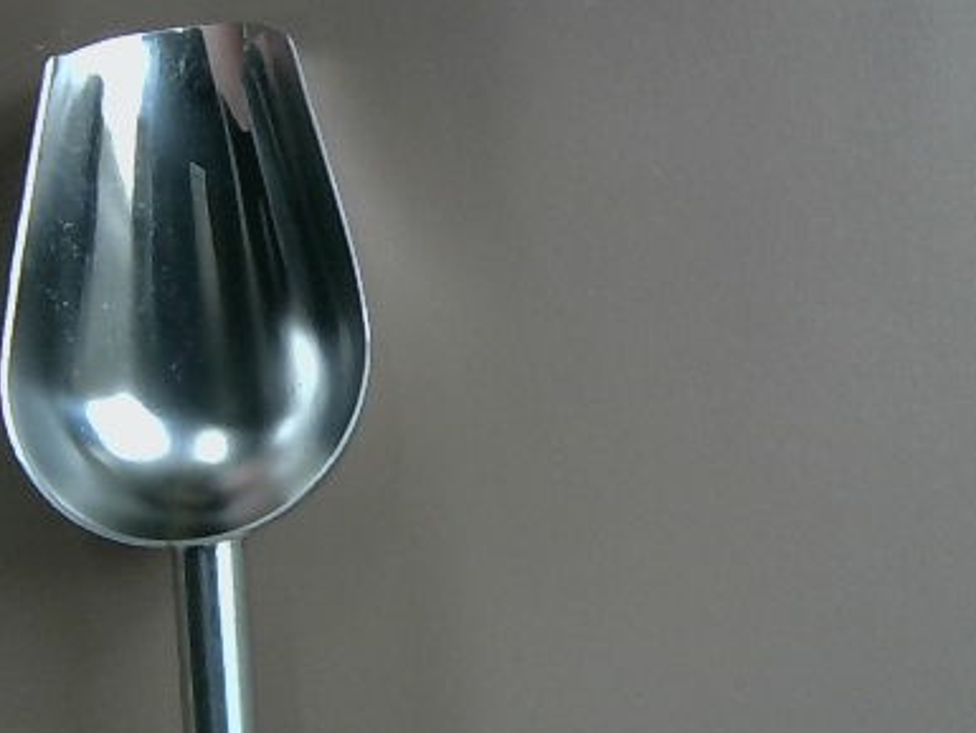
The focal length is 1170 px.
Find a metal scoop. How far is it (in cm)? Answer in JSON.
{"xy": [183, 336], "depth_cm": 31.9}
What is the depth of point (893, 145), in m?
0.333
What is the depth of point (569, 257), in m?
0.336
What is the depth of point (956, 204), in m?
0.332
